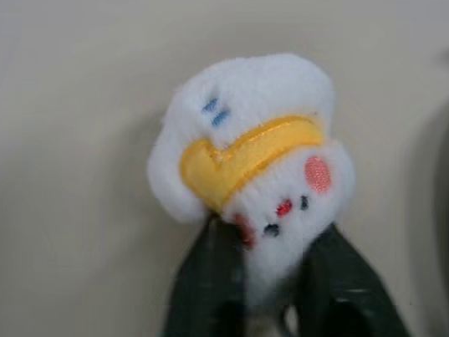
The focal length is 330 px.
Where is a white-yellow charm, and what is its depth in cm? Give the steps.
Position in the image: (247, 144)
Edges: (192, 78), (320, 232)
Size in the image = √((320 - 192)² + (232 - 78)²) = 200 px
True size ≈ 5.1 cm
Depth = focal length · true size / size in the image = 330 · 5.1 / 200 = 8.4 cm
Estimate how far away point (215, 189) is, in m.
0.078
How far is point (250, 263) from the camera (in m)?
0.074
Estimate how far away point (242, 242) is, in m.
0.074
